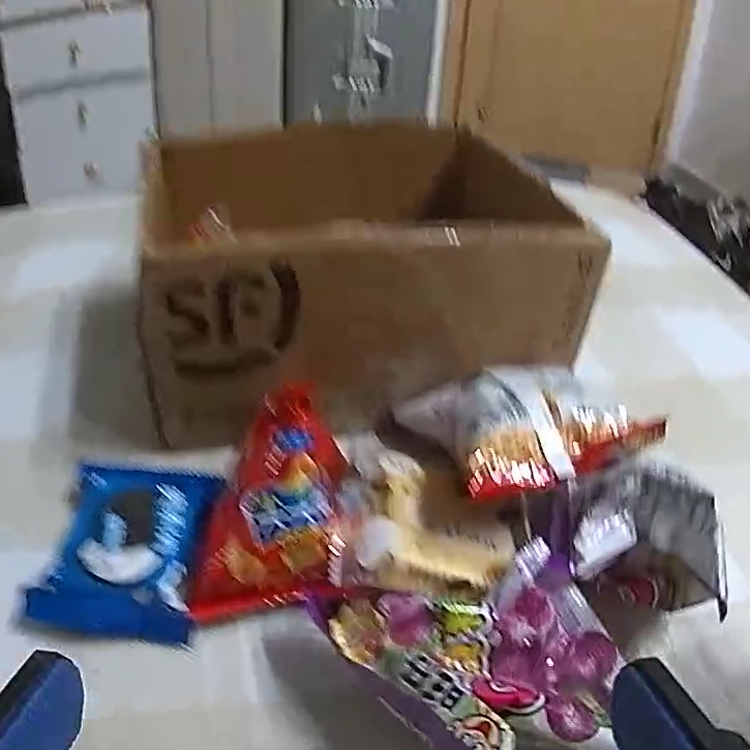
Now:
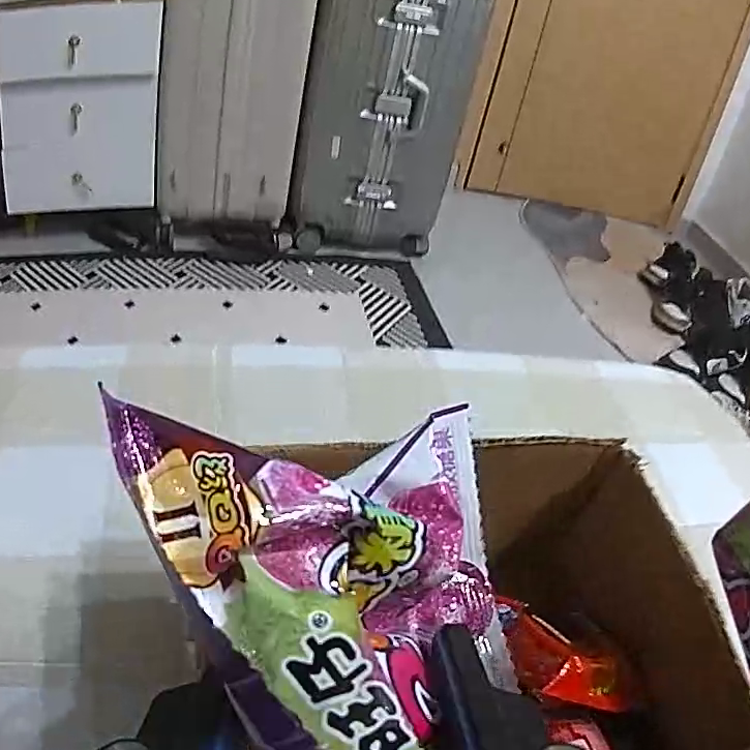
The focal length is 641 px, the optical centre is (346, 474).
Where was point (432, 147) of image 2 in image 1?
[404, 106]
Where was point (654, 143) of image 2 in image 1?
[624, 91]
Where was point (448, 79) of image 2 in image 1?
[408, 43]
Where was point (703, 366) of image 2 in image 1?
hidden
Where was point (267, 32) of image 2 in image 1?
[242, 21]
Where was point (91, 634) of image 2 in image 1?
[90, 320]
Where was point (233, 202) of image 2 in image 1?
hidden
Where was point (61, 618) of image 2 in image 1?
[68, 315]
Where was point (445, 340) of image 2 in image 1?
hidden
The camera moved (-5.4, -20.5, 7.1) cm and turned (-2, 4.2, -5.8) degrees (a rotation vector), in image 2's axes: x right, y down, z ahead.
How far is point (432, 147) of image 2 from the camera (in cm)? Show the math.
Match in image 1: (404, 106)
Lens distortion: too large to triangulate
Depth ≈ 124.3 cm
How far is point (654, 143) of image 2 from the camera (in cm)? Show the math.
Match in image 1: (624, 91)
Lens distortion: too large to triangulate
Depth ≈ 179.9 cm
